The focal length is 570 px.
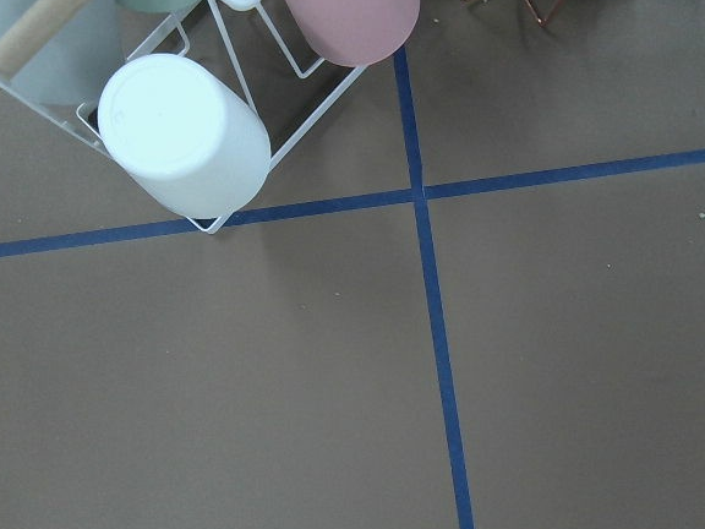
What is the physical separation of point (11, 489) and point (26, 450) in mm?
29

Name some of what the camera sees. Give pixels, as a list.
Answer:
- cup rack [224,39]

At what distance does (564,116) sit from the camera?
0.410 meters

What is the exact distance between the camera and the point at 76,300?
412 mm

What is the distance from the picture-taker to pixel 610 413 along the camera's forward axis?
0.392m

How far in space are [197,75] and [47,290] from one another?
24.2 centimetres

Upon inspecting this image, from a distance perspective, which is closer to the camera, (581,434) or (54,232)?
(581,434)

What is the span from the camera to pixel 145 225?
0.415 metres

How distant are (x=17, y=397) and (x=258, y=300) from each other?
0.184 metres

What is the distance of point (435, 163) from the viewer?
1.347ft

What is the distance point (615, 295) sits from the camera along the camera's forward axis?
0.398 m

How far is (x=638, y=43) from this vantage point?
412 mm

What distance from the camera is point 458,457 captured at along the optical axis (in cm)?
39.3

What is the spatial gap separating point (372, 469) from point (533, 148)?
0.254 m

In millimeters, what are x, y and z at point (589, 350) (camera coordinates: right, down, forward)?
(166, 61, 396)

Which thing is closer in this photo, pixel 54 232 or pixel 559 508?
pixel 559 508

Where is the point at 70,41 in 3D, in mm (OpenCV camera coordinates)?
(-146, -116, 297)
